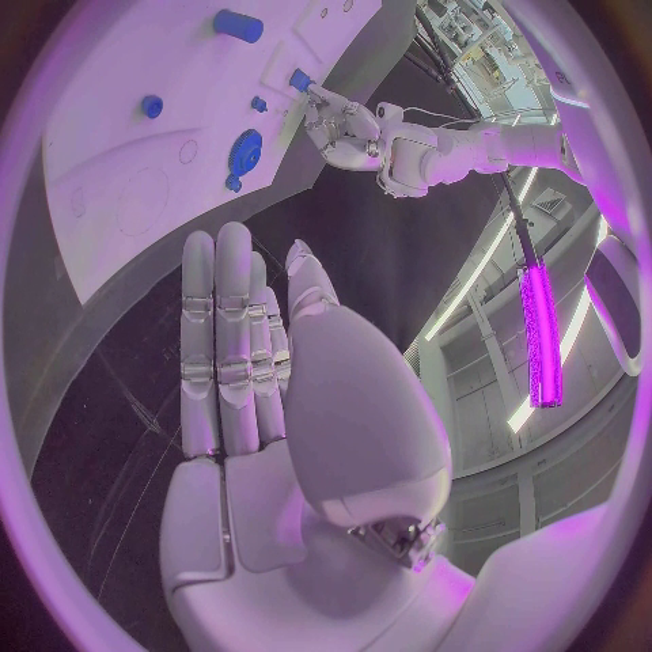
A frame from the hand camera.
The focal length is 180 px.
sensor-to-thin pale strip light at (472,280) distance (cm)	182.1
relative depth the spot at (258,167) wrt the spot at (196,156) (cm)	13.6
